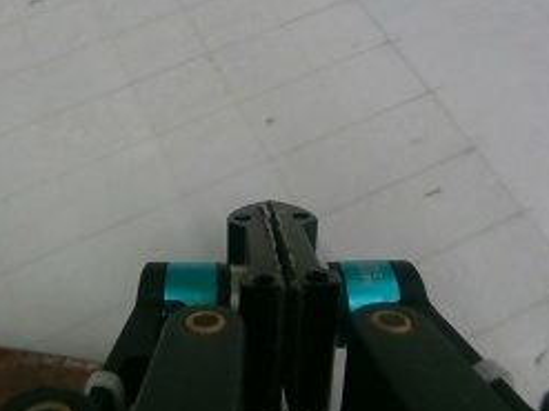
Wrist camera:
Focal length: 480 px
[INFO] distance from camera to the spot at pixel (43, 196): 117mm
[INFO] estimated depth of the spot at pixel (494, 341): 107mm
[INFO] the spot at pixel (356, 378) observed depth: 66mm
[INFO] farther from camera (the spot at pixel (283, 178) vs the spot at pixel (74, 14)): the spot at pixel (74, 14)
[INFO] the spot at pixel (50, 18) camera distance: 144mm
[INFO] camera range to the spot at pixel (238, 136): 127mm
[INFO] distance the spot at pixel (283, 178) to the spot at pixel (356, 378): 64mm
